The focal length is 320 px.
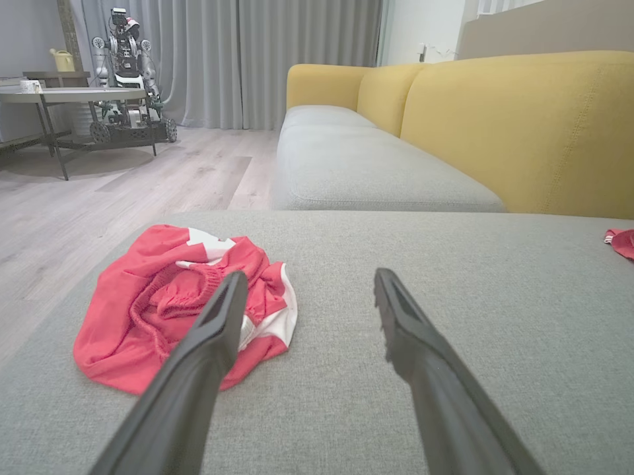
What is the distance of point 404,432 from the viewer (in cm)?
22.1

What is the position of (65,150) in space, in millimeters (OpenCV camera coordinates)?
(-1986, -693, 2468)

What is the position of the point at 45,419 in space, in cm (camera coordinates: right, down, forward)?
(-19.5, 13.1, 21.3)

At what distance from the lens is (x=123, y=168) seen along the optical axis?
2093 millimetres

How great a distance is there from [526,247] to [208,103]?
3926 mm

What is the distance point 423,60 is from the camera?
2.303 m

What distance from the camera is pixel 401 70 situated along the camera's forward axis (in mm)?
1909

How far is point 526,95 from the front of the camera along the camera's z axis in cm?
82.2

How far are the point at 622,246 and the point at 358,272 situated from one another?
0.389m

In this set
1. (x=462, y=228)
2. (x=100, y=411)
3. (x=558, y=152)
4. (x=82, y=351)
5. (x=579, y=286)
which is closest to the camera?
(x=100, y=411)

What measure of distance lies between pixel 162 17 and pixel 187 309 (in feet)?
13.658

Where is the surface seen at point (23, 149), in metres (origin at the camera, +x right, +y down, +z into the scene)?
(-2.289, -0.693, 2.405)

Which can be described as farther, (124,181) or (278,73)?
(278,73)

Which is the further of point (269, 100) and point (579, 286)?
point (269, 100)

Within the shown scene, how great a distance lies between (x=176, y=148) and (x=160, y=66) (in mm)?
1517

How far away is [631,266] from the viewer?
41.5 cm

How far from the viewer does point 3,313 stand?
0.821 m

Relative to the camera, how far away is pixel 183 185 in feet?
6.096

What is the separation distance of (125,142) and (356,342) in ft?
9.149

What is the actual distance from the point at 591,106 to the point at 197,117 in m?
3.844

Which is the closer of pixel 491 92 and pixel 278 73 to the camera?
pixel 491 92

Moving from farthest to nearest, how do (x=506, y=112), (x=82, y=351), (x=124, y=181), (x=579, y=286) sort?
(x=124, y=181) → (x=506, y=112) → (x=579, y=286) → (x=82, y=351)

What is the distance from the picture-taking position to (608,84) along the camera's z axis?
65.5 centimetres
